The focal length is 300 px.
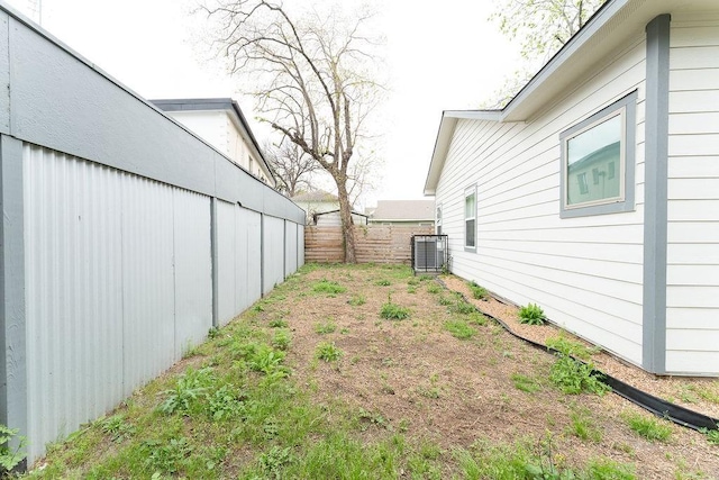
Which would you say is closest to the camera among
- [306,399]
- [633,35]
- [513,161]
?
[306,399]

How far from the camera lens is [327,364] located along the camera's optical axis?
115 inches

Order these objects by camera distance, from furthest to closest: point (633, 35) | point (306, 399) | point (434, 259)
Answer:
point (434, 259), point (633, 35), point (306, 399)

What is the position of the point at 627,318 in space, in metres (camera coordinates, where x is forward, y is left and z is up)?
(2.70, -2.44, -0.72)

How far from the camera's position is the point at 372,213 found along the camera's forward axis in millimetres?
33656

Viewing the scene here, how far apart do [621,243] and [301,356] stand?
331 centimetres

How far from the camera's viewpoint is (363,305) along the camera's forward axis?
548 centimetres

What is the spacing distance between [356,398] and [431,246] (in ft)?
25.3

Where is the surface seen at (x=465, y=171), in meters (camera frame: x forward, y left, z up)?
(7.88, -2.82, 1.82)

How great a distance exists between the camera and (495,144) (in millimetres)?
5848

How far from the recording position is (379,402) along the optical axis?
225 cm

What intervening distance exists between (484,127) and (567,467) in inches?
245

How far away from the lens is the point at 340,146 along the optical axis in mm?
13297

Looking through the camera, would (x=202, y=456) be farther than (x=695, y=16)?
No

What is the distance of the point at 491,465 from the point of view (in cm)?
157

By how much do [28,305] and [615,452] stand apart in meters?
3.31

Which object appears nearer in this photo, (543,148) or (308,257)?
(543,148)

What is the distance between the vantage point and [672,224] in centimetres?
241

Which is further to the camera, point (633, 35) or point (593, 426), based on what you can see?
point (633, 35)

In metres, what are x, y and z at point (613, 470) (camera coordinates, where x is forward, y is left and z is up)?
(1.48, -1.27, -1.15)

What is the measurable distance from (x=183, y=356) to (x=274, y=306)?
91.3 inches

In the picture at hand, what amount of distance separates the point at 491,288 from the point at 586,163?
3.25m

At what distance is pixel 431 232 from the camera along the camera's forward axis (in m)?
12.9
